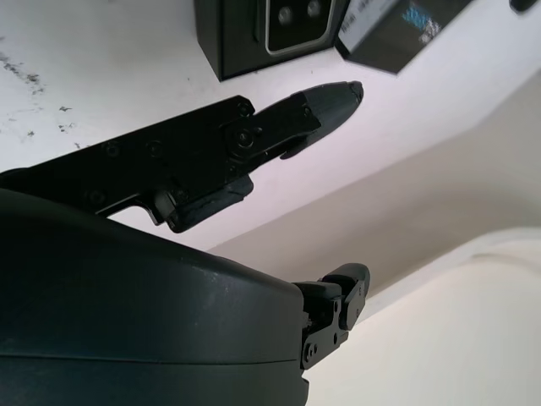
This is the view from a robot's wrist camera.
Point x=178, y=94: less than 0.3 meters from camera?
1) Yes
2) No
1

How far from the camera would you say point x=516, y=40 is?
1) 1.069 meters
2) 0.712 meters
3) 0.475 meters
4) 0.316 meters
3

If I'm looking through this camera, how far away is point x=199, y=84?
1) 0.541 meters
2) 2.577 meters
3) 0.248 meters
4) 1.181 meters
3

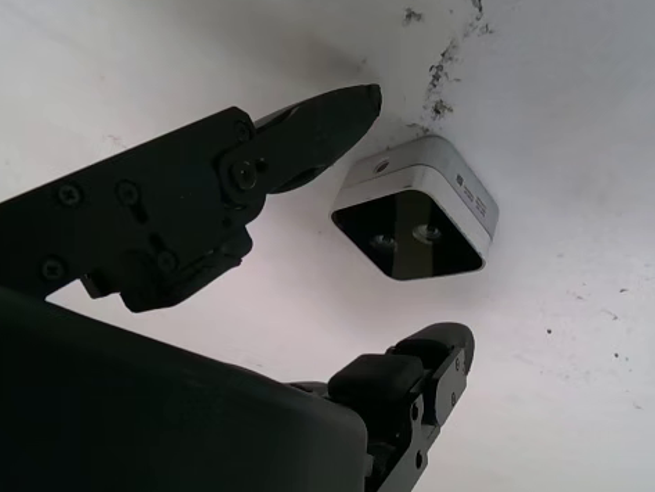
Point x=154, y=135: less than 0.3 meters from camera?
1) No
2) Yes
2

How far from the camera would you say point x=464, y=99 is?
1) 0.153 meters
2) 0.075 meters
1

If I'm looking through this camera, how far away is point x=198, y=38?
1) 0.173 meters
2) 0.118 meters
1

